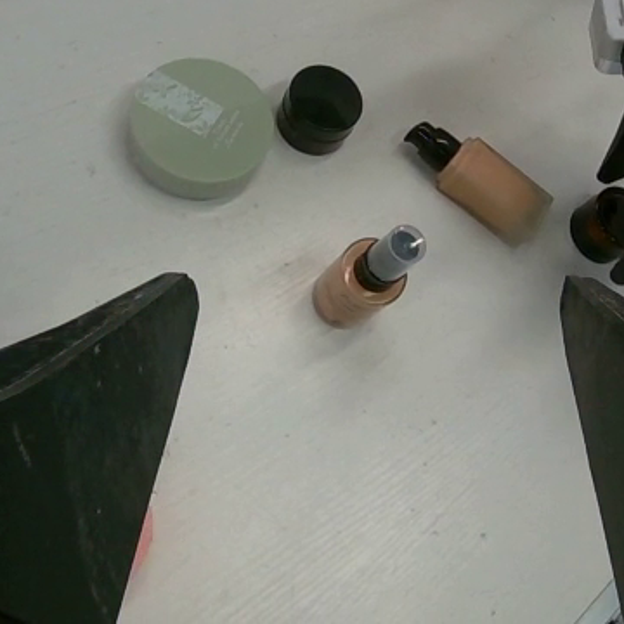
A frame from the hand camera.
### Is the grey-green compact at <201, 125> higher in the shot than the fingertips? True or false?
true

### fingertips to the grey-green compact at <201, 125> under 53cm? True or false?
true

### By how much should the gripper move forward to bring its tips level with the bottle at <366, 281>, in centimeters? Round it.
11cm

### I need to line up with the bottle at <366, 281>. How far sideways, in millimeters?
left by 12mm

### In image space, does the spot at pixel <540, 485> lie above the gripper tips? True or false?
false

